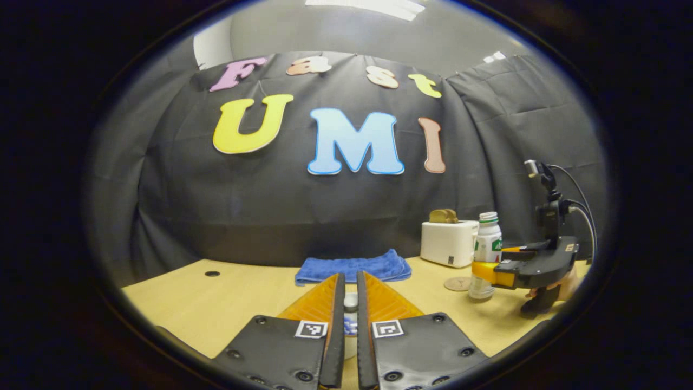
- Does the point at column 248, row 225 appear closer to the camera than the coaster at column 457, row 283 in this picture? Yes or no?
- No.
- Looking at this photo, what's the depth of the point at column 398, row 92? No need to be exact.
- 0.73 metres.
- Of the point at column 426, row 286 and the point at column 430, row 90, which sits deeper in the scene?
- The point at column 430, row 90.
- Estimate the real-world distance between the coaster at column 457, row 283 and the point at column 309, row 245. No need to be exact.
- 0.50 metres.
- Work out which of the point at column 309, row 245 and the point at column 482, row 242 is closer to the camera.
- The point at column 482, row 242.
- Now find how far the point at column 398, row 92 is from the point at column 250, row 92. No need to be exact.
- 0.75 metres.
- What's the depth of the point at column 250, row 92 in this frame? No need to be exact.
- 0.58 metres.
